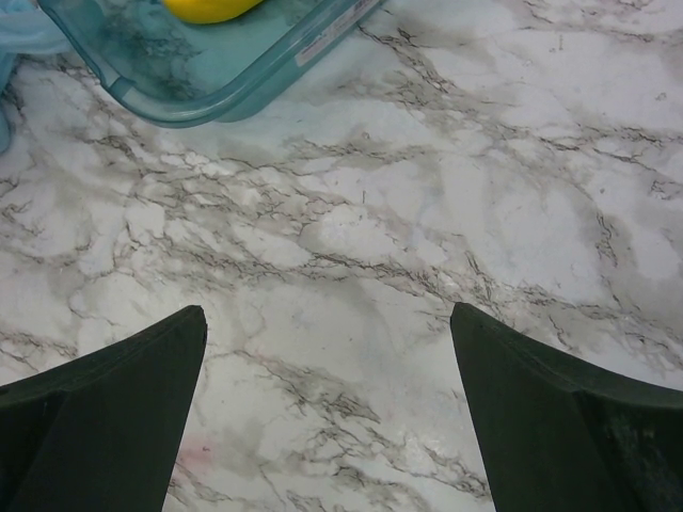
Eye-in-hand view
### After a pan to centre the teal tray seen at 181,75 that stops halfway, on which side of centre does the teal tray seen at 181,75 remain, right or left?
left

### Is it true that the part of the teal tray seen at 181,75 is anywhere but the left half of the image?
no

